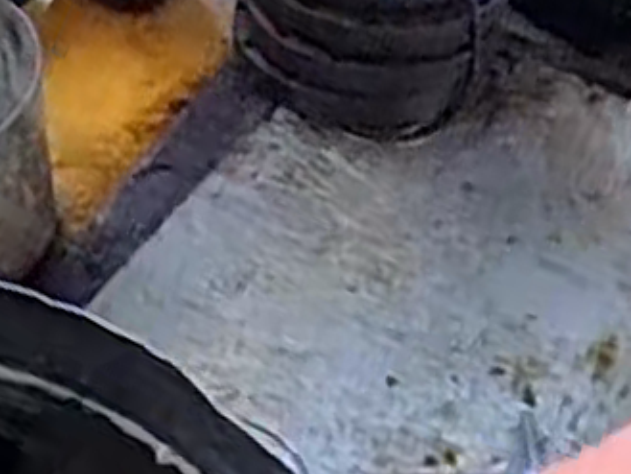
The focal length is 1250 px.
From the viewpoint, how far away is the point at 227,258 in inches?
43.95

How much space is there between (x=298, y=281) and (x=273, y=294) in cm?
3.1

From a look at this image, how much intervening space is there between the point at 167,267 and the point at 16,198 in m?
0.151

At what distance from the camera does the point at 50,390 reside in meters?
0.613

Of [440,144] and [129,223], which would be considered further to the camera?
[440,144]

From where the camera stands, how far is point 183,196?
116.2cm

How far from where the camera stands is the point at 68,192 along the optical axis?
118.0 centimetres

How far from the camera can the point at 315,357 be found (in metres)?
1.063

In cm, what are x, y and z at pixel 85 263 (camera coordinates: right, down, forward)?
(-19.9, 2.3, 109.4)

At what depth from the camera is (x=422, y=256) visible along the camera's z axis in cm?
116.6

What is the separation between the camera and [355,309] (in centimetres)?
111.0

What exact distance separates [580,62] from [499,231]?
315mm

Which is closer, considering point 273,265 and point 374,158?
point 273,265

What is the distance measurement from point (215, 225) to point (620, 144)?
0.464 metres

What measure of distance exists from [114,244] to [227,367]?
16.6 cm

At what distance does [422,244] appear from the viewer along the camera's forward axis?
117.6 centimetres

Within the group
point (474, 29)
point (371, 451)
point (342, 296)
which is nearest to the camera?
point (371, 451)

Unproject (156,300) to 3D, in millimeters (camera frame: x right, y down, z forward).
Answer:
(-135, 53, 1074)

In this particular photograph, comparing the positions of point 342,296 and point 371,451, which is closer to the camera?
point 371,451

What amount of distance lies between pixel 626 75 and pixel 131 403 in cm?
95.2

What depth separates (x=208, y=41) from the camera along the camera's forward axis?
1355 millimetres

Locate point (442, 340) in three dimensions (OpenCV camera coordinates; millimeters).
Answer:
(112, 91, 1106)

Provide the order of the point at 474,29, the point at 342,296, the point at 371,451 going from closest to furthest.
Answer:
1. the point at 371,451
2. the point at 342,296
3. the point at 474,29
